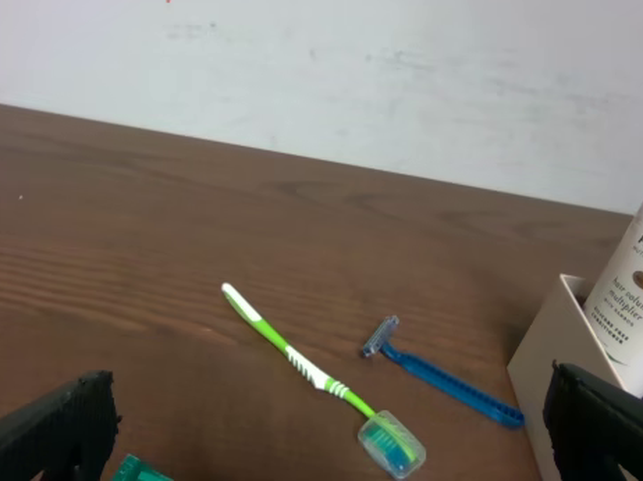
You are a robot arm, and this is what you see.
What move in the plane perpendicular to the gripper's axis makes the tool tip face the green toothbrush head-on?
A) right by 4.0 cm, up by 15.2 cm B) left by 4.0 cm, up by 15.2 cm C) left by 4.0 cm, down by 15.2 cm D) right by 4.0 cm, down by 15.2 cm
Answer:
D) right by 4.0 cm, down by 15.2 cm
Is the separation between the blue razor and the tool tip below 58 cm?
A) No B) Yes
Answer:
B) Yes
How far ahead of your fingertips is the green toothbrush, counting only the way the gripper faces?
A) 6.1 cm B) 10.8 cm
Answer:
B) 10.8 cm
